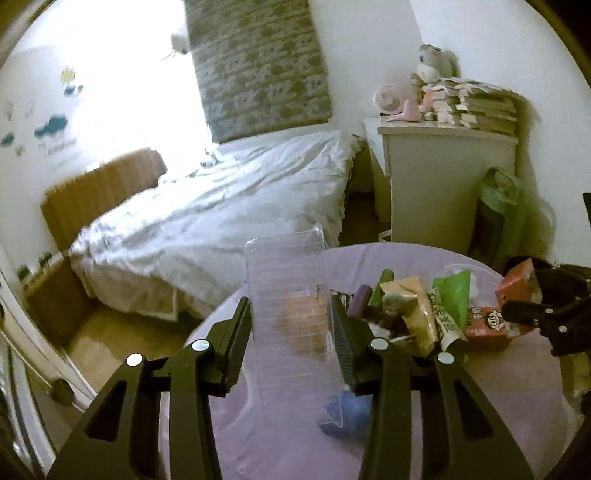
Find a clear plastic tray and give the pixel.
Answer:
(287, 295)

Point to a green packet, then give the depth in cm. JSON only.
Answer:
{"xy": [452, 291], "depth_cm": 23.9}

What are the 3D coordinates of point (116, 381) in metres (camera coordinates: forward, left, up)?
(0.048, 0.056, -0.044)

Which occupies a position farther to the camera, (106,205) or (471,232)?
(106,205)

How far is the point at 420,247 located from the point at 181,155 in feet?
9.077

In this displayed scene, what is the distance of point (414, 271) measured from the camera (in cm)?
35.5

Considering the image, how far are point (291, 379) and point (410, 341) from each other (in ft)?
0.565

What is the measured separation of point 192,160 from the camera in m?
2.354

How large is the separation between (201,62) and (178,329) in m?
2.462

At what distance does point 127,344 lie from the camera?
1002 millimetres

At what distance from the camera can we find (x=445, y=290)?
25.1cm

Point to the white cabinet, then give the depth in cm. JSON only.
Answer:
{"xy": [442, 184], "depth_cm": 67.5}

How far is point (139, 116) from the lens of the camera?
200.0 cm

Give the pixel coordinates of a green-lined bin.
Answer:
(500,209)

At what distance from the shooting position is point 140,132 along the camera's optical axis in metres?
2.081

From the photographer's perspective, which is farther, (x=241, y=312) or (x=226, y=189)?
(x=226, y=189)

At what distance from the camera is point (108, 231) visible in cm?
134.7

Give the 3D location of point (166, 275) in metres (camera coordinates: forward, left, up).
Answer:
(0.675, 0.411, -0.094)

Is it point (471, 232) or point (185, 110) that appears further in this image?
point (185, 110)

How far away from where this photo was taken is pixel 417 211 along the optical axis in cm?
76.5

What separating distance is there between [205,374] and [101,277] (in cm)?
146.7
